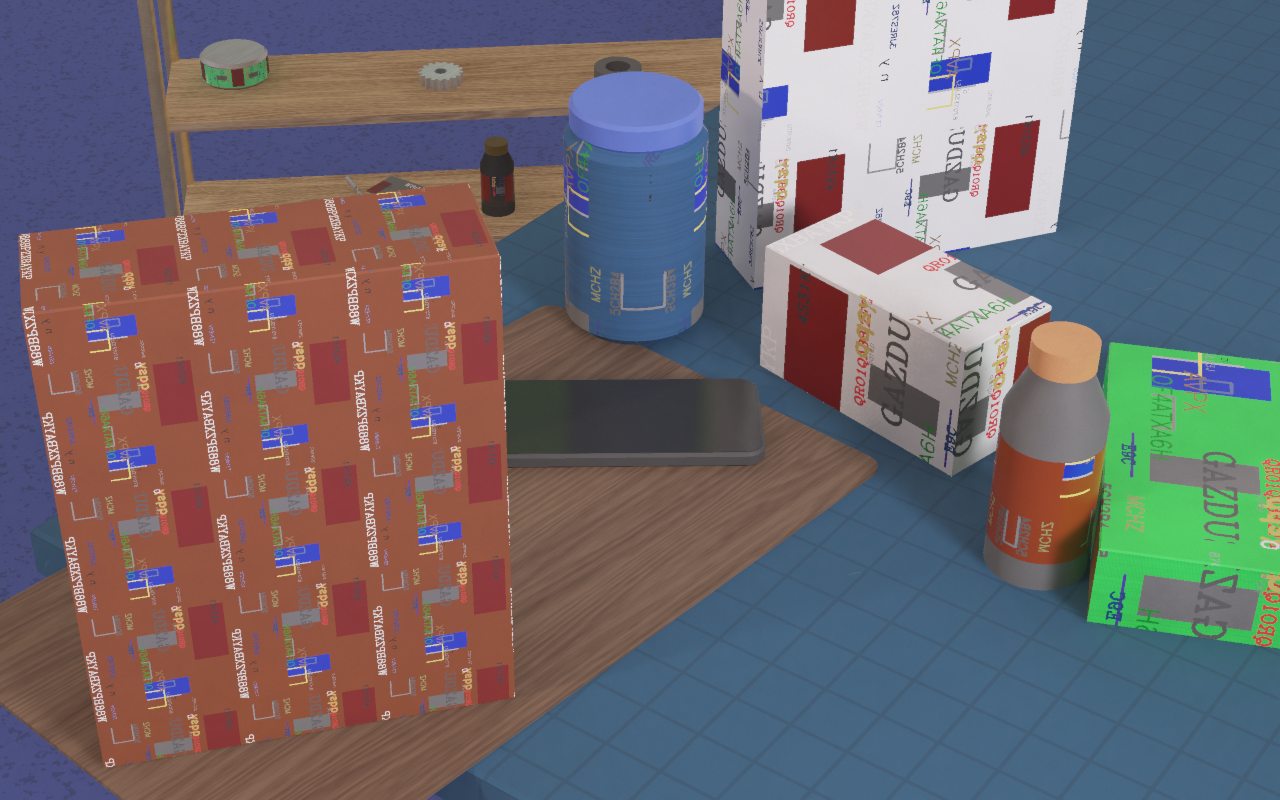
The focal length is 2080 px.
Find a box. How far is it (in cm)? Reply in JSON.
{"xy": [277, 464], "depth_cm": 78.1}
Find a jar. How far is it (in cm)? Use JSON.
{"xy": [635, 207], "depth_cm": 105.8}
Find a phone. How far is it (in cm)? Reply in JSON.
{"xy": [633, 423], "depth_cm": 103.4}
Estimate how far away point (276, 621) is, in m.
0.82
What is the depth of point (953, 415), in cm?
99.8
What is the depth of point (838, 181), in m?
1.14
